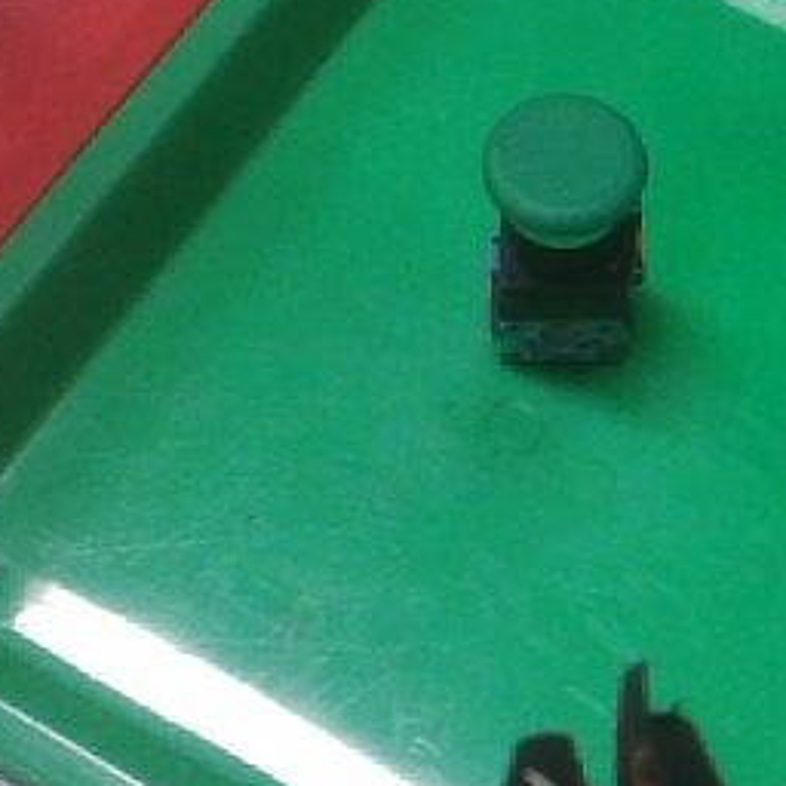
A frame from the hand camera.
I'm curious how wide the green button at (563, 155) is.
3.6 cm
